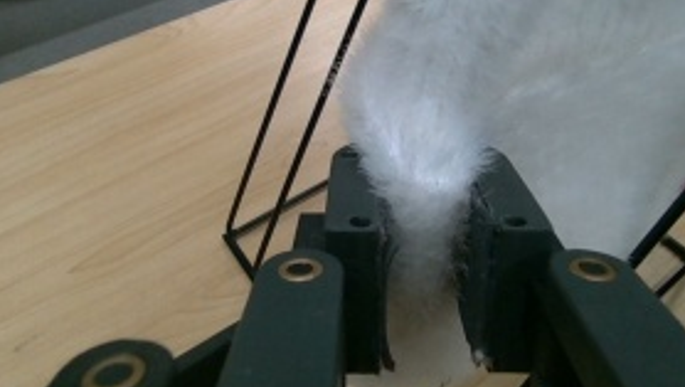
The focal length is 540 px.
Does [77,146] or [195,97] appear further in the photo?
[195,97]

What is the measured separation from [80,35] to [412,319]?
5.107 ft

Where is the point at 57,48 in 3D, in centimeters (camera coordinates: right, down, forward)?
(-73.6, -37.7, 137.9)

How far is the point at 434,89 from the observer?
0.287 ft

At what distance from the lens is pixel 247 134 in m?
0.342

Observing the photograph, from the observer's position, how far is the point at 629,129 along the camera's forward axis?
4.90 inches

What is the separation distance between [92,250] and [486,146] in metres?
0.251

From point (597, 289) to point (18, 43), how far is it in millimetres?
1647

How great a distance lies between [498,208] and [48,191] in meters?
0.305

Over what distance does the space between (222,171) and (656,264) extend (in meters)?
0.245

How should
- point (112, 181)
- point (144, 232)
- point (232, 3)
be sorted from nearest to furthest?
point (144, 232)
point (112, 181)
point (232, 3)

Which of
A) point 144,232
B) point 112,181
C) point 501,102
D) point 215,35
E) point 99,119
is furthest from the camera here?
point 215,35

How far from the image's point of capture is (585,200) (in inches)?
5.61

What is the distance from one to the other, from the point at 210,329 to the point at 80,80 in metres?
0.225

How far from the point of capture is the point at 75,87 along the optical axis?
37.4 centimetres

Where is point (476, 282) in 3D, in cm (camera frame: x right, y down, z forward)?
(2.1, 1.4, 8.4)

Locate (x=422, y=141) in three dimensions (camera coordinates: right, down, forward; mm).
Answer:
(14, -9, 90)

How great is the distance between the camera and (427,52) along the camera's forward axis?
0.085 m

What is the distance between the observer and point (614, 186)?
0.143 meters

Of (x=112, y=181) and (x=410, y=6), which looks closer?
(x=410, y=6)

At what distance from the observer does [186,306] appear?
0.267 meters

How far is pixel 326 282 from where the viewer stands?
0.227ft

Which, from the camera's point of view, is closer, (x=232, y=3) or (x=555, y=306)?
(x=555, y=306)
